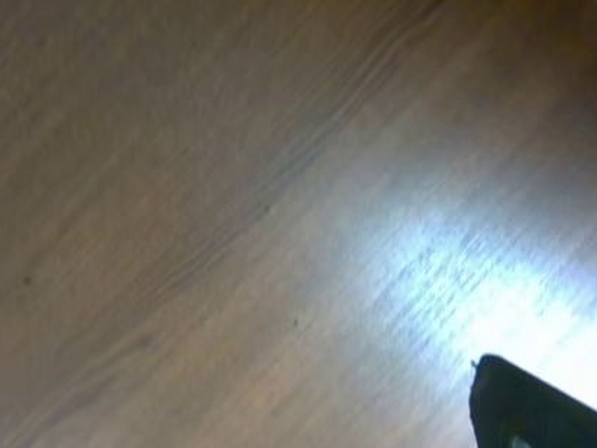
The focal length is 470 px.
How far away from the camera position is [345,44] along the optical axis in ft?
0.987

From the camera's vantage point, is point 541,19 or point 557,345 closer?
point 541,19

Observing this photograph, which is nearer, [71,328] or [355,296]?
[71,328]

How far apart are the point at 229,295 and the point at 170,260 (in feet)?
0.149

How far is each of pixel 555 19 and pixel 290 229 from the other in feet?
0.753

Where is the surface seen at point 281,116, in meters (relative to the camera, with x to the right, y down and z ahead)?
(-0.011, -0.068, 0.297)

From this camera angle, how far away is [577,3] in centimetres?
34.1

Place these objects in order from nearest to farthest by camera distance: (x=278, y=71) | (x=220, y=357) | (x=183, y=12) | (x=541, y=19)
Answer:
(x=183, y=12)
(x=278, y=71)
(x=220, y=357)
(x=541, y=19)

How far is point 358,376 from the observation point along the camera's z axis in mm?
342

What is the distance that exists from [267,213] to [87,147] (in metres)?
0.119

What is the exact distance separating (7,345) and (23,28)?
0.632ft

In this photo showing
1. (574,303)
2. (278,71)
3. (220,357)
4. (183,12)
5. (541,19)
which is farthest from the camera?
(574,303)

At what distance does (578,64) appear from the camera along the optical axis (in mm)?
348

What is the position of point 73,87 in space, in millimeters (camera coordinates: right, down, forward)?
(-133, -81, 260)

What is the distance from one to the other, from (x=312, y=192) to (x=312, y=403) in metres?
0.148

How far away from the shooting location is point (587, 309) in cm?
38.5

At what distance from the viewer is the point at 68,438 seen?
292mm

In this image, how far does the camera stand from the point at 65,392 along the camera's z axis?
0.941 feet

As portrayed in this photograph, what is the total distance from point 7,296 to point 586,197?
1.315 ft

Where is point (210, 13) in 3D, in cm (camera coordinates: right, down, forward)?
(-5.3, -12.7, 27.5)

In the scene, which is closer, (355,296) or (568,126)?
(355,296)

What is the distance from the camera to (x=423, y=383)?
357 millimetres

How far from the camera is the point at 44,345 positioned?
0.913ft
